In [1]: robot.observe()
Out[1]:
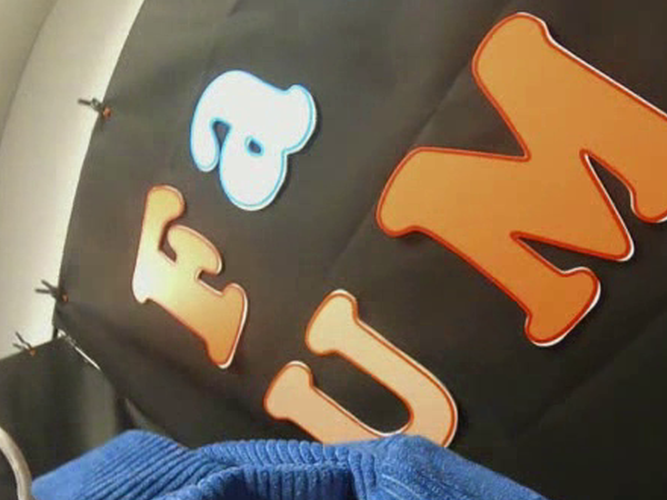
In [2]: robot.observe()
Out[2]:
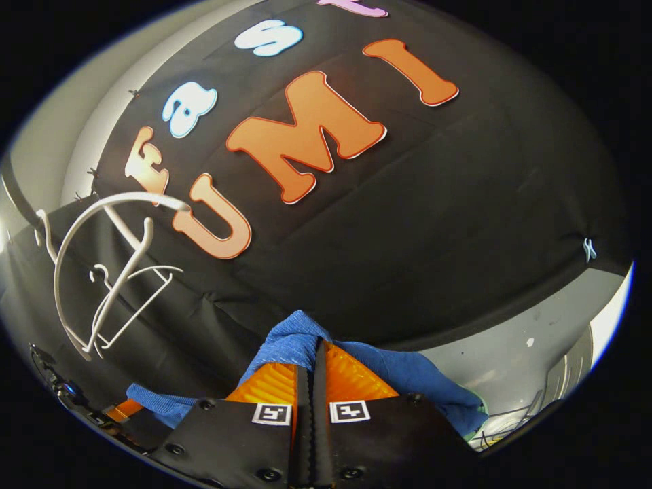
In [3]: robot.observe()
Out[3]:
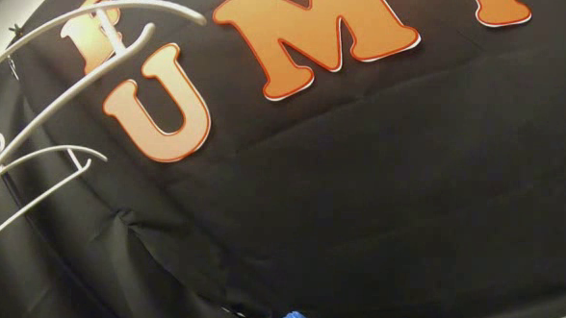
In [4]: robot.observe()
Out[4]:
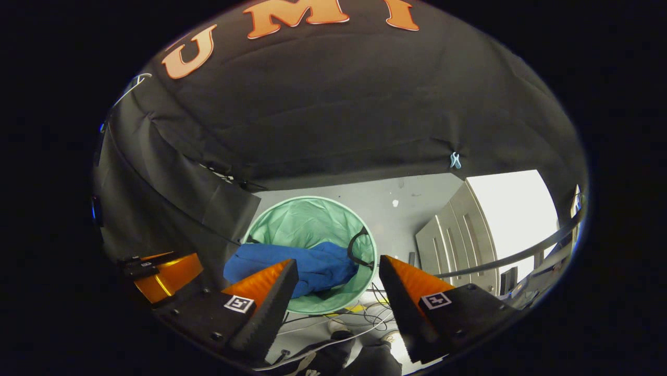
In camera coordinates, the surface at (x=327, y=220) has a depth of 676mm.
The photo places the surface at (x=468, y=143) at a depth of 826mm.
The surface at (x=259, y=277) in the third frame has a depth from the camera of 970mm.
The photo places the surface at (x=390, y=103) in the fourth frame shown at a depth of 642mm.
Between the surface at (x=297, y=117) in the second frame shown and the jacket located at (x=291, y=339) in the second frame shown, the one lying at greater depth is the surface at (x=297, y=117) in the second frame shown.
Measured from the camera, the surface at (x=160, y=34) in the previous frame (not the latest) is 693mm away.
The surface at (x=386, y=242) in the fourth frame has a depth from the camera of 894mm.
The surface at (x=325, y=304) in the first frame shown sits 722mm from the camera.
